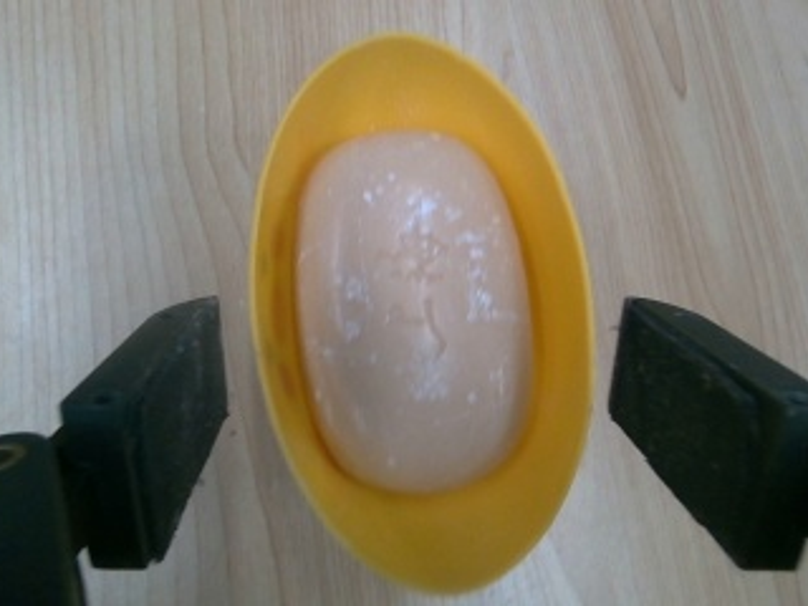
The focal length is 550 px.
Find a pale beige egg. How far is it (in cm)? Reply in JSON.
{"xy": [415, 319], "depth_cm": 12.6}
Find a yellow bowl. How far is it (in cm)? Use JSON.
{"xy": [445, 539], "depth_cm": 12.5}
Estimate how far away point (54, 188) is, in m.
0.19
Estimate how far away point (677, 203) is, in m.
0.18
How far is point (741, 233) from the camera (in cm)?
18.3
